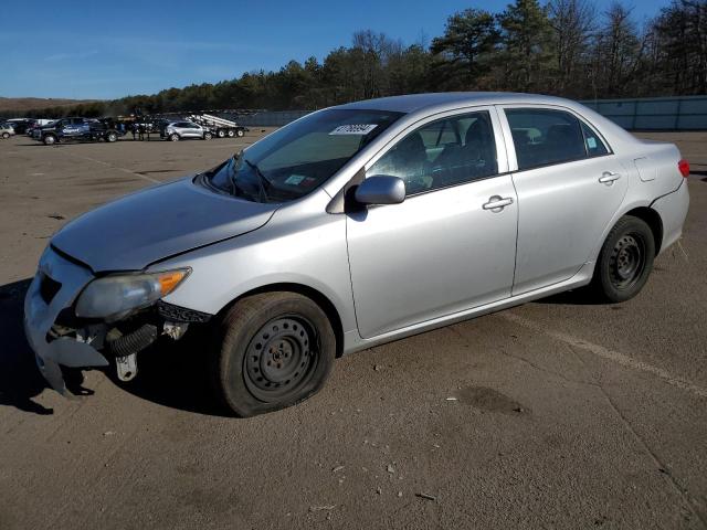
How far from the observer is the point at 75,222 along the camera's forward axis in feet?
11.6

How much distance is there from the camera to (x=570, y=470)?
2596 mm

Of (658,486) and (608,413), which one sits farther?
(608,413)

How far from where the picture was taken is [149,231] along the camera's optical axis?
302 centimetres

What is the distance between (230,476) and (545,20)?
2575 inches

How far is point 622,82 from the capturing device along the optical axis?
190ft

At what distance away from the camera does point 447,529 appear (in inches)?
89.0

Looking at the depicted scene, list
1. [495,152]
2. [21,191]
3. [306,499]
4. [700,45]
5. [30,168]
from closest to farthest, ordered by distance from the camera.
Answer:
1. [306,499]
2. [495,152]
3. [21,191]
4. [30,168]
5. [700,45]

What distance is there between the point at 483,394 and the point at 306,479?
4.00ft

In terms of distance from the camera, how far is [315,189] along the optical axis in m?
3.12

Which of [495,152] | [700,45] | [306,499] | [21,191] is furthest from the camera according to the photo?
[700,45]

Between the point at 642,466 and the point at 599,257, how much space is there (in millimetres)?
1965

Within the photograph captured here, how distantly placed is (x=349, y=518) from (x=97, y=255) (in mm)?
1787

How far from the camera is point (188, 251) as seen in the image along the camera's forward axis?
9.13ft

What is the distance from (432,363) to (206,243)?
1.69 m

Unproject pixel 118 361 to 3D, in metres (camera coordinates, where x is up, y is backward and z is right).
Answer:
(-0.48, -2.80, -1.17)

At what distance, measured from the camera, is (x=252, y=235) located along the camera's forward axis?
2.88 meters

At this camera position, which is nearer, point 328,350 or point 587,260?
point 328,350

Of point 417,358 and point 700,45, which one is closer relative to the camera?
point 417,358

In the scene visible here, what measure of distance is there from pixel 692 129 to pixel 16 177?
113 ft

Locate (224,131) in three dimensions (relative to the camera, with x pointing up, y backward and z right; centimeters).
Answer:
(1030, -4350, -995)

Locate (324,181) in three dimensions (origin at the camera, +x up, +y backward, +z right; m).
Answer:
(0.47, -3.17, -0.16)

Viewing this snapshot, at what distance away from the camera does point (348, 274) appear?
10.1 ft
